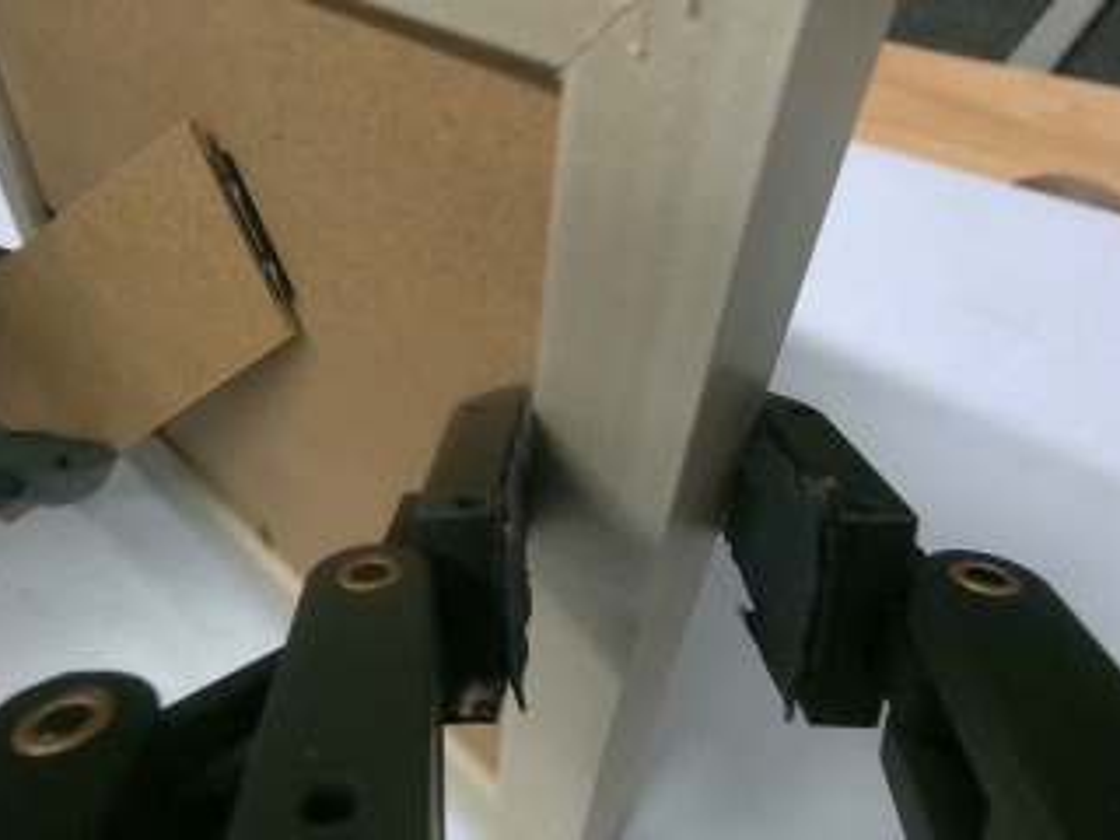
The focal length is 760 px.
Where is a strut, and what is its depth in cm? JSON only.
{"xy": [113, 316], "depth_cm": 17.8}
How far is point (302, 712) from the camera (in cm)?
5.3
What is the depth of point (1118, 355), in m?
0.23
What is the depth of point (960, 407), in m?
0.23
